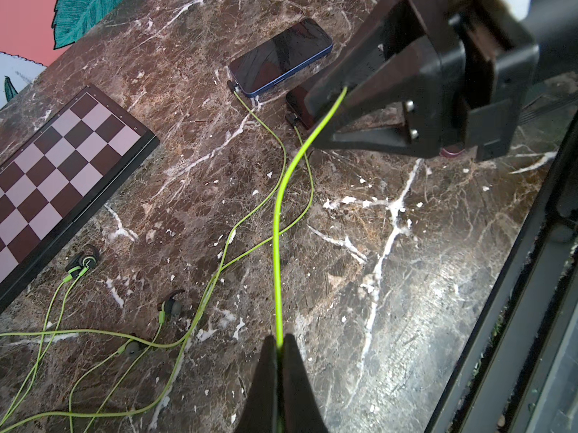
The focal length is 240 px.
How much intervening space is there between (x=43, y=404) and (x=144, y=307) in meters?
0.129

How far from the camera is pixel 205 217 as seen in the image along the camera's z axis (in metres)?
0.294

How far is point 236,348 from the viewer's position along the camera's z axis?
0.248 metres

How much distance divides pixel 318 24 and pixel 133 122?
0.298 meters

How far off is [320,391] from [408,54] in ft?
0.837

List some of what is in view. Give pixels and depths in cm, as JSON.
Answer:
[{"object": "blue-edged phone", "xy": [280, 56], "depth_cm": 35.0}]

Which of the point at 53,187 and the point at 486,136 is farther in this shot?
the point at 53,187

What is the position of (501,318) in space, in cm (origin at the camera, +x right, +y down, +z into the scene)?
(20.0, 8.9, 24.0)

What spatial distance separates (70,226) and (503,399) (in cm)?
47.7

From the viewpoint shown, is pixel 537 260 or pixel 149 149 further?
pixel 149 149

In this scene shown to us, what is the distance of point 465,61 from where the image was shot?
4.46 inches

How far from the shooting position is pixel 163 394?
9.36 inches

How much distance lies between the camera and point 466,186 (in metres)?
0.279

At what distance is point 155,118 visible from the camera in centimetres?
34.6

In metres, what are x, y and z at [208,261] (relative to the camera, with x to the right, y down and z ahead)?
(-0.092, 0.048, 0.277)

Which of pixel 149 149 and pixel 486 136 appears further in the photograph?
pixel 149 149

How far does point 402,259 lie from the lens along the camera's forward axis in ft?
0.857

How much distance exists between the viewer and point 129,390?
24.3 cm
